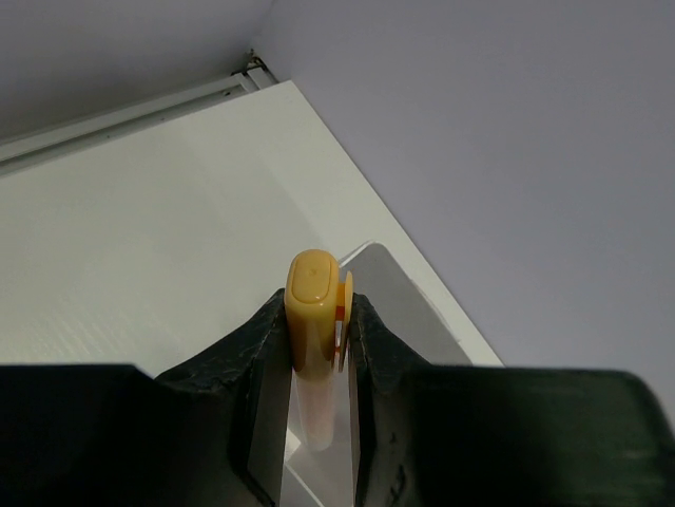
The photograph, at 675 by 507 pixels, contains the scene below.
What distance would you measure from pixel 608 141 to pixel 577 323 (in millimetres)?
175

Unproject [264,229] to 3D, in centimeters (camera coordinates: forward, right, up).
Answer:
(34.2, -6.0, 2.3)

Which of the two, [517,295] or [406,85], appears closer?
[406,85]

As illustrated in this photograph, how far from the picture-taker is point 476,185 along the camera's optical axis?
0.379 metres

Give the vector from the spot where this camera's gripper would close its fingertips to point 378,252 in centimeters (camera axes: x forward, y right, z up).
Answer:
(6.9, 2.7, 1.9)

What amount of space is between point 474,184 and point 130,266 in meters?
0.293

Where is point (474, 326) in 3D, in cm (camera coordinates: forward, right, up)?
(45.8, 15.1, -7.7)

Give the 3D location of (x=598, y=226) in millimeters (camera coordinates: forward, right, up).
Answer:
(338, 215, 25)

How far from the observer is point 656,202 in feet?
1.005

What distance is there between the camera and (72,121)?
1.022ft

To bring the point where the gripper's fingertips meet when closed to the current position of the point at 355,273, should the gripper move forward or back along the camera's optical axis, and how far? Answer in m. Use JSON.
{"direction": "forward", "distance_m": 0.070}

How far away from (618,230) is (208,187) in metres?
0.330

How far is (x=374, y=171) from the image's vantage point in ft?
1.421

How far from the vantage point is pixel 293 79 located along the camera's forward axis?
43.2 centimetres

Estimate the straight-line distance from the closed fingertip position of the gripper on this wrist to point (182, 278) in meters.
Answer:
0.170

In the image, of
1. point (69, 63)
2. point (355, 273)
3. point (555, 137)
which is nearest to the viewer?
point (355, 273)

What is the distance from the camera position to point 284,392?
0.425ft

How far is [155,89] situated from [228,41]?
0.287 feet

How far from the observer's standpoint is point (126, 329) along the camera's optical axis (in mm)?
254

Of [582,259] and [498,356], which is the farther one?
[498,356]

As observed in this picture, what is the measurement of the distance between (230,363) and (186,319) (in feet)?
0.694

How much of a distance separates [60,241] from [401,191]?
0.984 ft

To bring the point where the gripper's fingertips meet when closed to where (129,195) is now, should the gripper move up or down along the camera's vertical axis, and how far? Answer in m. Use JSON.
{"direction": "up", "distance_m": 0.059}

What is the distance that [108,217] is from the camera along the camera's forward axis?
0.894ft

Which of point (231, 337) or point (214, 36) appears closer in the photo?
point (231, 337)

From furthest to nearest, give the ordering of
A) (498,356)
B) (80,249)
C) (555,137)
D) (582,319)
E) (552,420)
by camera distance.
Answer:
(498,356), (582,319), (555,137), (80,249), (552,420)

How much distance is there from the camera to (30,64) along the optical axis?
10.18 inches
